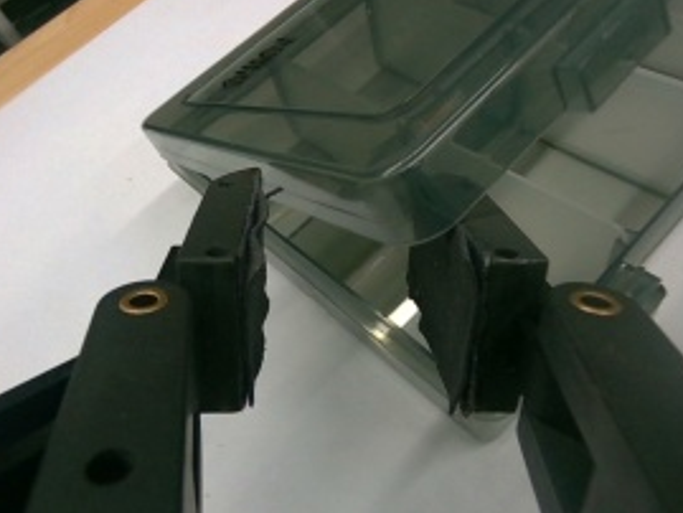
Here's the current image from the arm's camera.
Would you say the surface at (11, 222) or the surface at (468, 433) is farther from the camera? surface at (11, 222)
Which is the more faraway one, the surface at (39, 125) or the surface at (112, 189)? surface at (39, 125)
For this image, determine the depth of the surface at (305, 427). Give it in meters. 0.158
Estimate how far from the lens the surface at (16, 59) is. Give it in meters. 0.352
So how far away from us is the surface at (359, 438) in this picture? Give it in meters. 0.154
